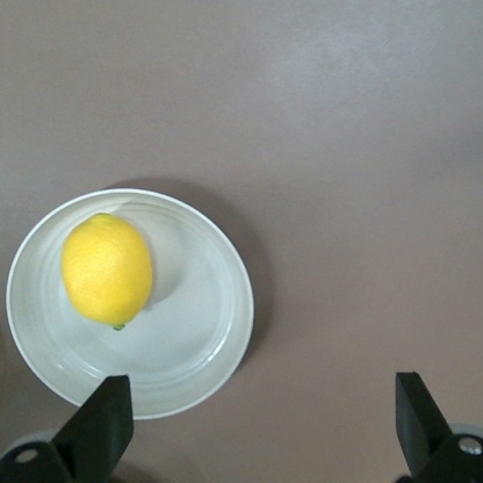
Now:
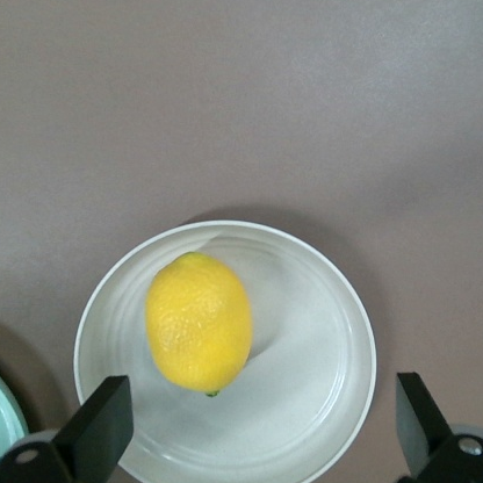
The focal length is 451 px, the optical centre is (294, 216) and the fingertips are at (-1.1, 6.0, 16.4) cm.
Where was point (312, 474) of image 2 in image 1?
[201, 396]
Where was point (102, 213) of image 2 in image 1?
[34, 178]
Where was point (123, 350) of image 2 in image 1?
[51, 291]
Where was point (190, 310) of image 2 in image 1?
[93, 258]
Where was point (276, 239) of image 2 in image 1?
[177, 208]
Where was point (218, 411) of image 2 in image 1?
[128, 344]
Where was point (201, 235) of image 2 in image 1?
[114, 200]
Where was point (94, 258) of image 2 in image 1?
[28, 215]
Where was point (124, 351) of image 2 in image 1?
[52, 292]
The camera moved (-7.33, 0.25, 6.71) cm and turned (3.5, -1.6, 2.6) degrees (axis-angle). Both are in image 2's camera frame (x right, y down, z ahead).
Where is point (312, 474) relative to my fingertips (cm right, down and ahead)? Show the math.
Same point in image 1: (201, 396)
Lens distortion: small
With the camera's turn undone = (201, 396) rotated by (-3.5, 1.6, -2.6) degrees = (221, 432)
Shift in x = 221 - 312 = -91 px
Pixels from centre = 221 - 294 = -73 px
Depth = (focal length * move right - pixels from centre * move ahead) / shift = (451 * (-7.33) - (-73) * 6.71) / (-91) = (-3305.83 - (-489.83)) / (-91) = -2816 / (-91) = 30.9 cm
Right of the camera ≈ 1.3 cm
Down from the camera ≈ 17.8 cm
Offset = (right, down, depth) - fingertips = (1.3, 17.8, 30.9) - (-1.1, 6.0, 16.4) = (2.4, 11.8, 14.5) cm
If I closed now, would that point be between the fingertips? no
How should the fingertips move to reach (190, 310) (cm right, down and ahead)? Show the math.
Same point in image 1: (93, 258)
Lens distortion: small
With the camera's turn undone = (93, 258) rotated by (-3.5, 1.6, -2.6) degrees = (109, 294)
Shift in x = 109 - 190 = -81 px
Pixels from centre = 109 - 294 = -185 px
Depth = (focal length * move right - pixels from centre * move ahead) / shift = (451 * (-7.33) - (-185) * 6.71) / (-81) = (-3305.83 - (-1241.35)) / (-81) = -2064.48 / (-81) = 25.5 cm
Right of the camera = (x - centre x) * depth / focal length = (190 - 294) * 25.5 / 451 = -5.9 cm
Down from the camera = (y - centre y) * depth / focal length = (310 - 216) * 25.5 / 451 = 5.3 cm
Offset = (right, down, depth) - fingertips = (-5.9, 5.3, 25.5) - (-1.1, 6.0, 16.4) = (-4.8, -0.7, 9.1) cm
If I closed now, would that point be between the fingertips? no
